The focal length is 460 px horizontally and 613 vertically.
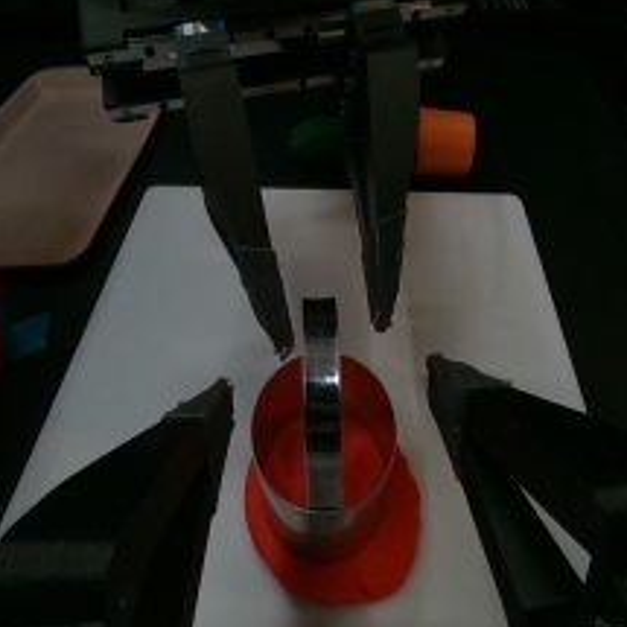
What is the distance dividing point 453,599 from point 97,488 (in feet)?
0.45

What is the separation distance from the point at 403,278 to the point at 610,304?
0.11m

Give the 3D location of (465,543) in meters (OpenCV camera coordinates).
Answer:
(0.060, 0.069, 0.179)

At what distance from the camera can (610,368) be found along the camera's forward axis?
221 mm

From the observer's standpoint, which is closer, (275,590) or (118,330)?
(275,590)

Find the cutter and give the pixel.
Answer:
(322, 450)

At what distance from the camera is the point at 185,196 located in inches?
12.48

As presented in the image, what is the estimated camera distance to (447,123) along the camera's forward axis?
0.28 metres

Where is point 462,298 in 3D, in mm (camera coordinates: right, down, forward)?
(82, -6, 252)

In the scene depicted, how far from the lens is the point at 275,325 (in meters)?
0.17

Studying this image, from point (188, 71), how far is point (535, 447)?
5.13 inches

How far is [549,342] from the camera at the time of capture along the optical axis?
23.1 centimetres

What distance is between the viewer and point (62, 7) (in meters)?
0.52

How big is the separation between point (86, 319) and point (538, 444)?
0.24 meters

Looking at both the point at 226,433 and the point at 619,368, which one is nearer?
the point at 226,433

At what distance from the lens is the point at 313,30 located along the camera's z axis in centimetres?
16.1

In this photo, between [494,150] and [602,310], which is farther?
[494,150]

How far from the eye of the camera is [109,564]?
0.07 m
